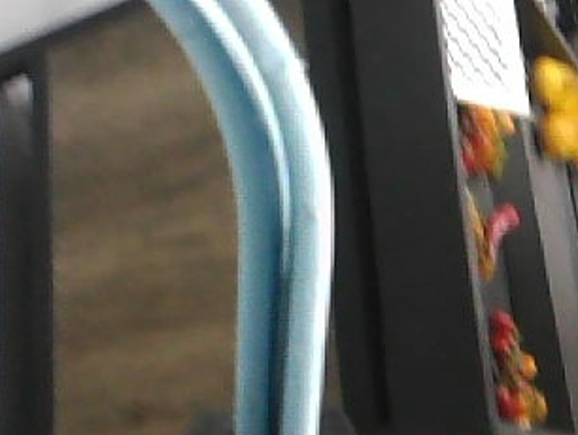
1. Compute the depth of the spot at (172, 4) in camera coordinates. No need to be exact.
The spot at (172, 4) sits about 0.09 m away.
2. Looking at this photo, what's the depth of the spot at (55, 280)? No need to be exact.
About 1.23 m from the camera.
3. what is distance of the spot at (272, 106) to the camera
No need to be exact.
I'd say 0.09 m.
